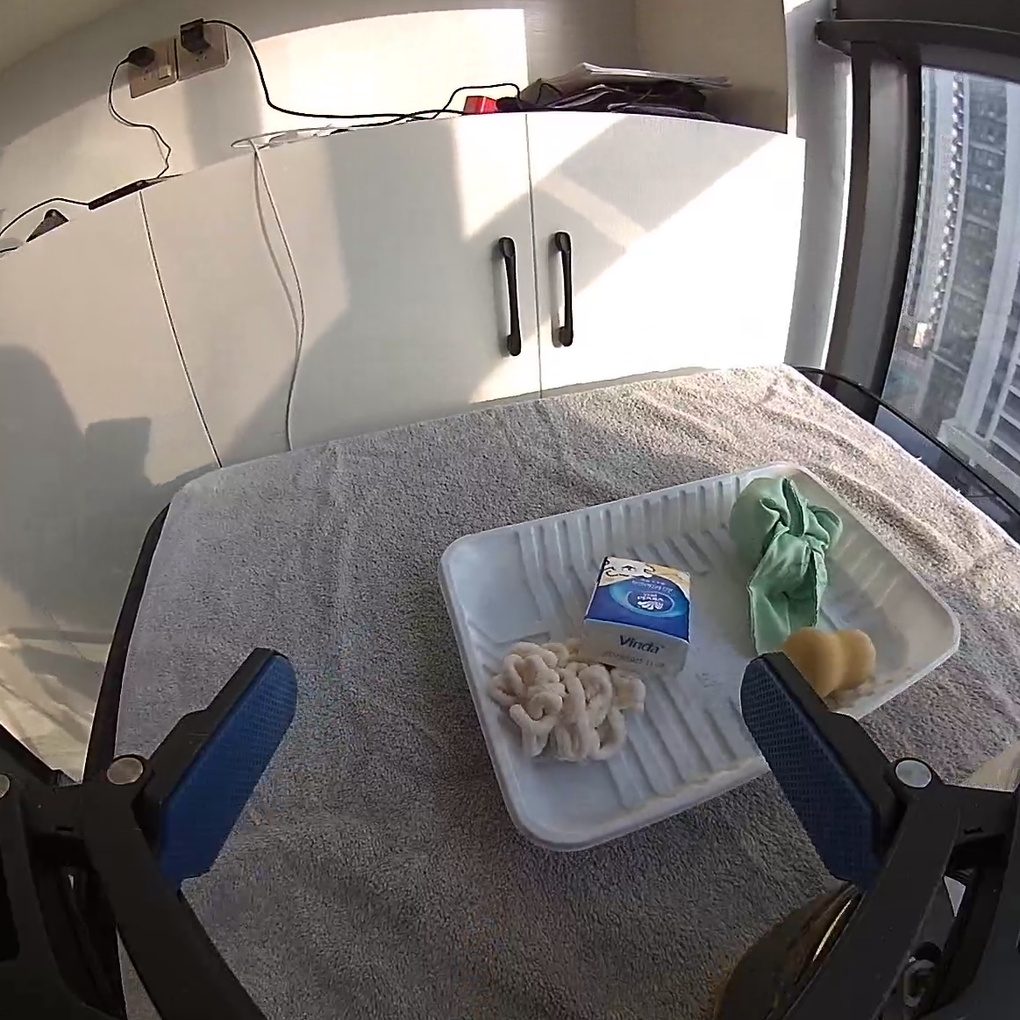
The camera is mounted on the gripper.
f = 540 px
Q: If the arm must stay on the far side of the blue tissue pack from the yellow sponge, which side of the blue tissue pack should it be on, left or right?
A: Left
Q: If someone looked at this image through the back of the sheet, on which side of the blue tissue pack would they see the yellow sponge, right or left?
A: Left
